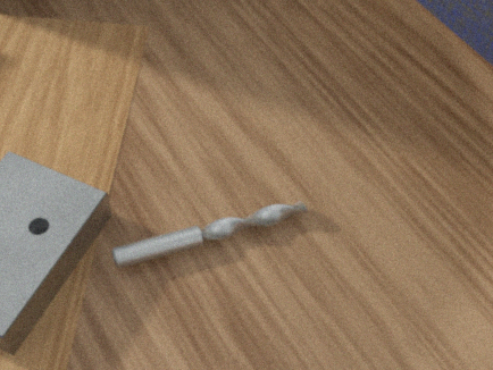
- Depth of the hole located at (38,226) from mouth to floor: 0.7 cm
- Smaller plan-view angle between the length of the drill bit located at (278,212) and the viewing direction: 65°
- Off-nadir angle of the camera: 37°
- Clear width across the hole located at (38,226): 0.8 cm
